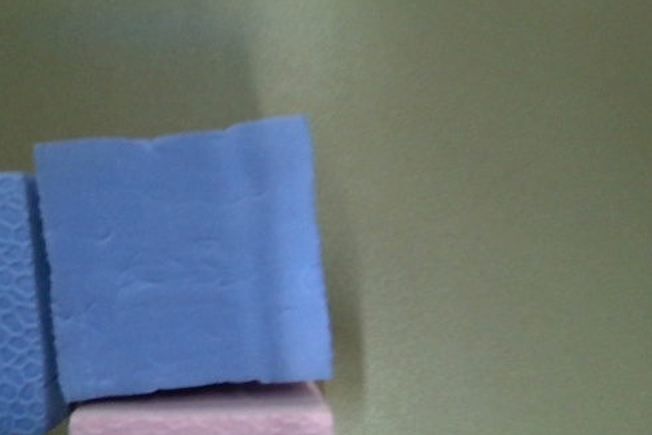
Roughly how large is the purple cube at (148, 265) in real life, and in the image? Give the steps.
Real size ≈ 6.0 cm
Endpoints: (50, 276), (320, 246)
Size in the image = √((320 - 50)² + (276 - 246)²) = 272 px
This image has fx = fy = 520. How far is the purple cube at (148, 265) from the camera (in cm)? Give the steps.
Distance from the camera = focal length · real size / size in the image = 520 · 6.0 / 272 = 11.5 cm
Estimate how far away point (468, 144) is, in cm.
18.0
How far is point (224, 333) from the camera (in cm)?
11.6
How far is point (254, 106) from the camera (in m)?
0.176
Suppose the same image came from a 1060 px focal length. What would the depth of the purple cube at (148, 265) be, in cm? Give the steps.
Distance from the camera = focal length · real size / size in the image = 1060 · 6.0 / 272 = 23.4 cm
